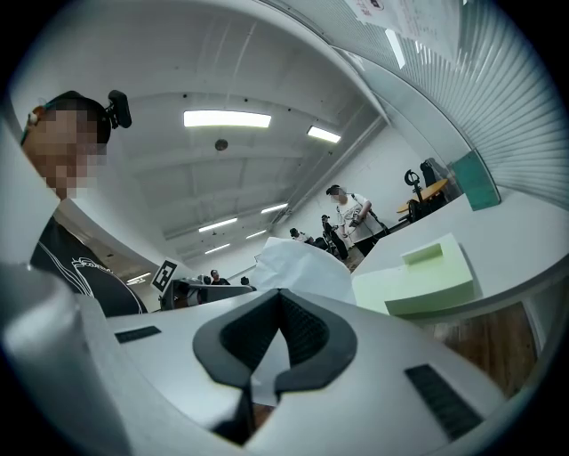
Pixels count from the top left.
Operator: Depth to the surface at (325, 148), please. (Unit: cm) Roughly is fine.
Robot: The surface at (325, 148) lies at roughly 403 cm from the camera.
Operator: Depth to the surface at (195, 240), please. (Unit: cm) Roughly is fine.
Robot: The surface at (195, 240) lies at roughly 515 cm from the camera.
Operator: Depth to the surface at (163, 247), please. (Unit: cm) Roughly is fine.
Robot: The surface at (163, 247) lies at roughly 340 cm from the camera.
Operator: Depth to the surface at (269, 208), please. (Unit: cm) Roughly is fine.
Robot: The surface at (269, 208) lies at roughly 533 cm from the camera.
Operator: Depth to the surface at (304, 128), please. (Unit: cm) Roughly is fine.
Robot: The surface at (304, 128) lies at roughly 338 cm from the camera.
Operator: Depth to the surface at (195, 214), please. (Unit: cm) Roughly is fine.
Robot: The surface at (195, 214) lies at roughly 417 cm from the camera.
